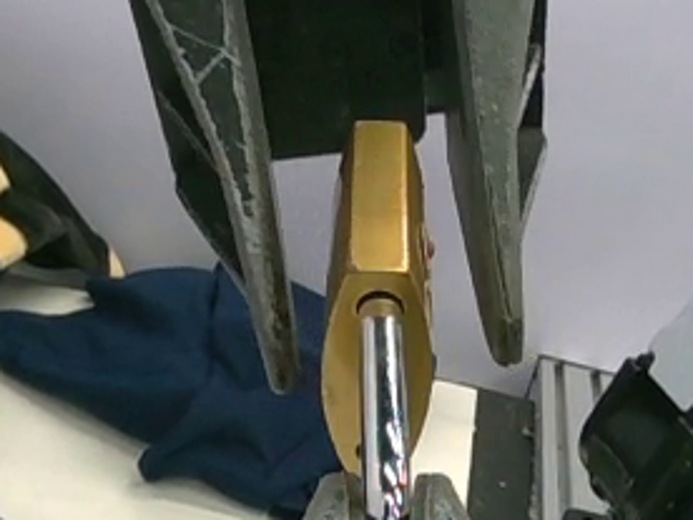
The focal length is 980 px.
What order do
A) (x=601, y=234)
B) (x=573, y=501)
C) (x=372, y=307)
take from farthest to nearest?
(x=601, y=234)
(x=573, y=501)
(x=372, y=307)

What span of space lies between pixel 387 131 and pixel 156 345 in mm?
479

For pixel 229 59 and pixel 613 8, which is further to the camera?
pixel 613 8

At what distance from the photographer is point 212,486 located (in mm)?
537

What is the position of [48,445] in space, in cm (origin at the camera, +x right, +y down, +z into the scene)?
(-17.0, 10.7, 56.2)

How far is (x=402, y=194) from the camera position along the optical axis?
0.155 m

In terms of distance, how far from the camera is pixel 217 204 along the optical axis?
0.216 m

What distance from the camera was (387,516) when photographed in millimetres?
122

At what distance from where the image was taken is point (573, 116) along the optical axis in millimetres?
707

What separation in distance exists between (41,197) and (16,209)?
3.8 cm

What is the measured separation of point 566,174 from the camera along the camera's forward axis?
0.723 meters

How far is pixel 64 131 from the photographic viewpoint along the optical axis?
30.47 inches

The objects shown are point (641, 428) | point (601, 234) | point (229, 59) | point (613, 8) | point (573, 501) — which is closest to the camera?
point (229, 59)

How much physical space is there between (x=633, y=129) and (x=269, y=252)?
0.577 m

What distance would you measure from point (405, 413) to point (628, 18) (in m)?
0.601

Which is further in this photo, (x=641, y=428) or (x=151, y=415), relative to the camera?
(x=151, y=415)

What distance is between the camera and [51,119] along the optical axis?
772mm

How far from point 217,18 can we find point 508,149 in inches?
2.24

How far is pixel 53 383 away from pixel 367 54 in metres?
0.436

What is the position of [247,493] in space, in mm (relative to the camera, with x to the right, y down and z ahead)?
(-54, 128, 532)

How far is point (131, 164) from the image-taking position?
776 mm

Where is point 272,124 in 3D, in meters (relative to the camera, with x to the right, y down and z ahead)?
(-0.017, -0.031, 0.231)

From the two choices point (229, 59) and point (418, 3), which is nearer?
point (229, 59)
